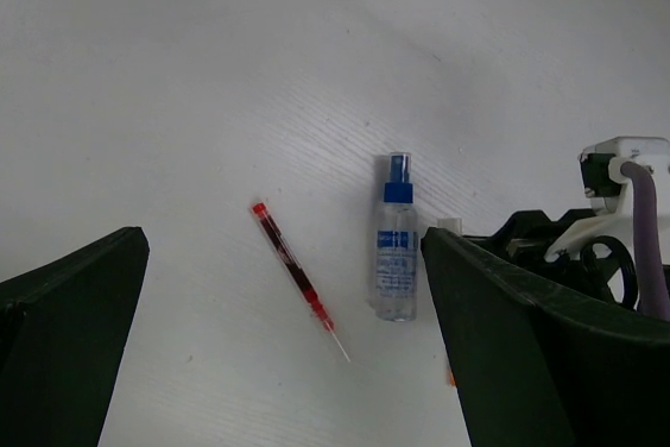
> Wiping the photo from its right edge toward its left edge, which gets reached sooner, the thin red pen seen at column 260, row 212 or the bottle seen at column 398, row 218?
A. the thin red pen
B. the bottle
B.
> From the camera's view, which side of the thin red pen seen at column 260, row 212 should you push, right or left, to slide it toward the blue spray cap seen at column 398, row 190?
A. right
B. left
B.
